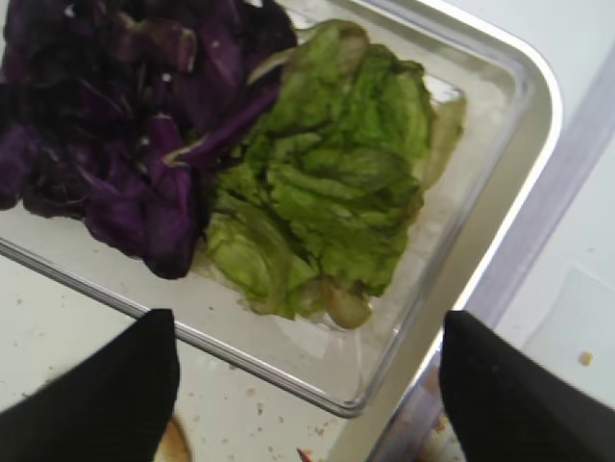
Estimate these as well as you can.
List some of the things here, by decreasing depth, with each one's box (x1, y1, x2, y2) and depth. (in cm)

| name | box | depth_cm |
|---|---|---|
| clear plastic tray | [0, 0, 532, 417] | 22.5 |
| purple cabbage | [0, 0, 296, 279] | 18.2 |
| green lettuce | [207, 20, 434, 328] | 17.0 |

